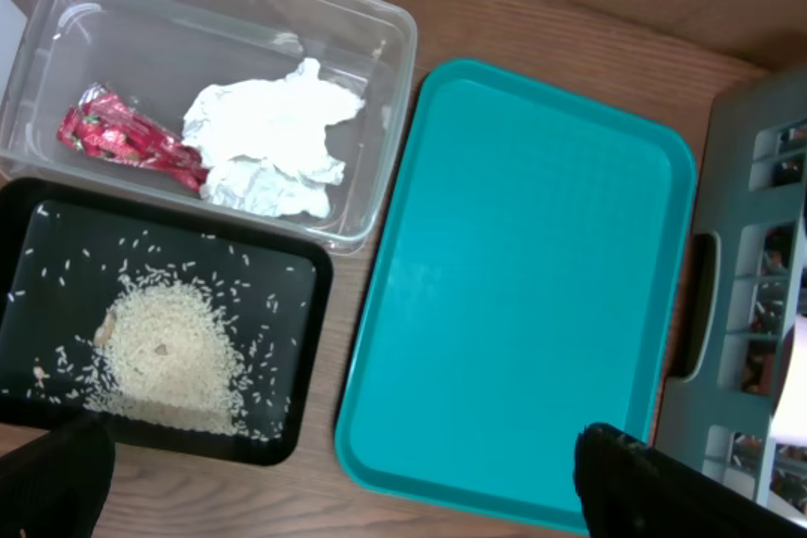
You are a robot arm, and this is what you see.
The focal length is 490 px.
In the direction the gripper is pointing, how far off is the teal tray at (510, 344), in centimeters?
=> 32.1 centimeters
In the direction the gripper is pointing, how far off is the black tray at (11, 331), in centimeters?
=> 26.6 centimeters
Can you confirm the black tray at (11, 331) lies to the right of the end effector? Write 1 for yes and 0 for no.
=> 0
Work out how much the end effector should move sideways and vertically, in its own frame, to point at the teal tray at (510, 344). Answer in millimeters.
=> Right 159 millimeters and down 199 millimeters
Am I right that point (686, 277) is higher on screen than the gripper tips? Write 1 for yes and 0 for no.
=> 1
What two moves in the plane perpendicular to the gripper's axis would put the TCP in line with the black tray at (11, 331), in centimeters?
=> Left 27.9 centimeters and down 14.9 centimeters
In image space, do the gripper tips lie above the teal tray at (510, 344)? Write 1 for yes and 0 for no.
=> 0
